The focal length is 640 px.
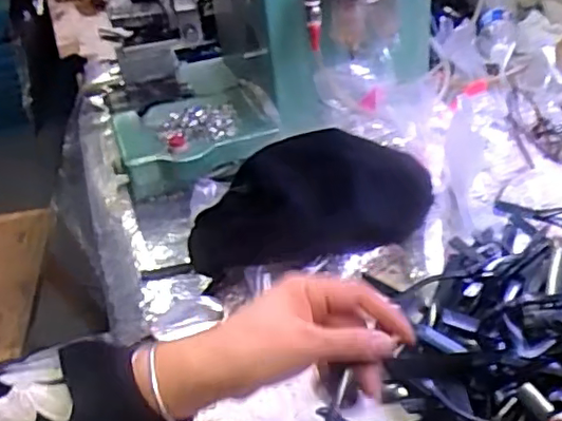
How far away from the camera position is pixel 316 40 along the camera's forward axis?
0.85 meters

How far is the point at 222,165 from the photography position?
2.769 feet

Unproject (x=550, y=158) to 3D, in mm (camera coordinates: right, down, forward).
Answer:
(357, -68, 828)

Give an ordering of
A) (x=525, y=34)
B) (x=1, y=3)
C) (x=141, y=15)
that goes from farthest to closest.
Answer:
(x=1, y=3) → (x=525, y=34) → (x=141, y=15)

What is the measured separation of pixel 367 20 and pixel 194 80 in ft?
1.19

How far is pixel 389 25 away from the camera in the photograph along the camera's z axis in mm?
841

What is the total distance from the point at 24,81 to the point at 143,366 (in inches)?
83.81

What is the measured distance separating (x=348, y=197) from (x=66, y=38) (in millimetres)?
1039

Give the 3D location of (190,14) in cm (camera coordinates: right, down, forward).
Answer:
(-13.8, -30.0, 98.0)

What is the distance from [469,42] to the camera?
3.412 feet

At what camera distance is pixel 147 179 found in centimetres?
80.9

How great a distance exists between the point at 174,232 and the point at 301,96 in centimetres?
26.9

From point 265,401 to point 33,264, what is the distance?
2.486 ft

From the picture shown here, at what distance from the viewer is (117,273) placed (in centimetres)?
74.3

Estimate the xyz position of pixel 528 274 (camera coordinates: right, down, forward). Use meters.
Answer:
(0.211, 0.055, 0.534)

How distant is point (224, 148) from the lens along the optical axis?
824mm

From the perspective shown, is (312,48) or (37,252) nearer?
(312,48)

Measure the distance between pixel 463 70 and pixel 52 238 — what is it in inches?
33.29

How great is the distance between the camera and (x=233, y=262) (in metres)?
0.68

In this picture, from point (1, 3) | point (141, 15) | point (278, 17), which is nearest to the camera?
point (278, 17)

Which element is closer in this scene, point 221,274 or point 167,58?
point 221,274

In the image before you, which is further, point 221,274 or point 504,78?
point 504,78

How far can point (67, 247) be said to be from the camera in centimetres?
128.3
